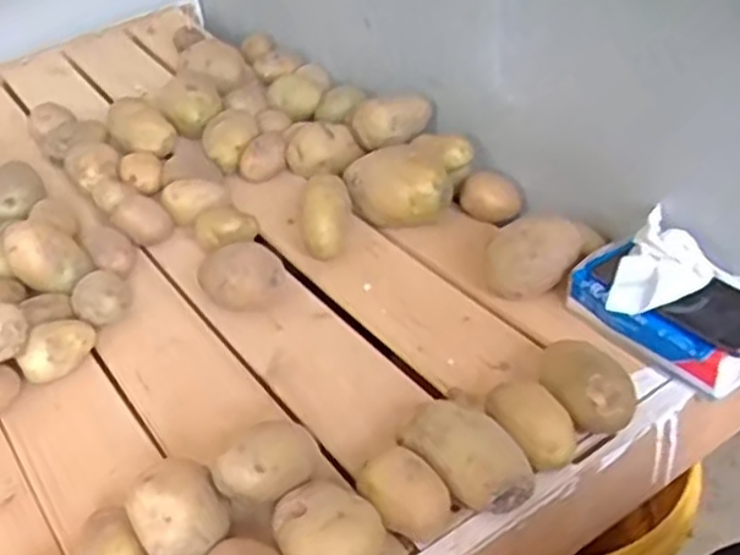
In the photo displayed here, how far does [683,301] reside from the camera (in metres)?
0.656

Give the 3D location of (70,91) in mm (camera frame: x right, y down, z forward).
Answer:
(-432, -269, 1167)

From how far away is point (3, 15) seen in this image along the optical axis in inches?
50.25

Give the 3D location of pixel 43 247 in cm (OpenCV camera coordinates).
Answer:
(-31.8, -2.9, 78.8)

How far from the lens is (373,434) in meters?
0.648

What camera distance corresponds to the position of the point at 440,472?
0.571 meters

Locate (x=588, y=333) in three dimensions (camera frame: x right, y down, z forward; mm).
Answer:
(186, 47, 701)

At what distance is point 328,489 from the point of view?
557 mm

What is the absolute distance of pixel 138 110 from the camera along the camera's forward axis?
101.5 centimetres

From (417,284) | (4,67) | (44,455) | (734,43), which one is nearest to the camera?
(734,43)

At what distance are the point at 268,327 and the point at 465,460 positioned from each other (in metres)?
0.264

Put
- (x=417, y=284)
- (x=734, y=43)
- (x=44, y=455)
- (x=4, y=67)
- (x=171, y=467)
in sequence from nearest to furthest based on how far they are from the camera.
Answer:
(x=171, y=467), (x=734, y=43), (x=44, y=455), (x=417, y=284), (x=4, y=67)

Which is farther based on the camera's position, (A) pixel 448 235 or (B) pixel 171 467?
(A) pixel 448 235

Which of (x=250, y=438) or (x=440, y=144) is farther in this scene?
(x=440, y=144)

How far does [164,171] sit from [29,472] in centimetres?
40.0

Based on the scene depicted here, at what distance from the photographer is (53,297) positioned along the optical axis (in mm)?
779

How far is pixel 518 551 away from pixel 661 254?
0.859ft

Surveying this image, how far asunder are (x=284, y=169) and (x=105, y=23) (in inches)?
23.82

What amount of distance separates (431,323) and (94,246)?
356mm

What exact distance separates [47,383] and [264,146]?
1.192 feet

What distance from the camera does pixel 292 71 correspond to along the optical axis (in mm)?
1084

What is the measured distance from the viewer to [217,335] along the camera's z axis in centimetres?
76.1

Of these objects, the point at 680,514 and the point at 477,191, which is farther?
the point at 477,191
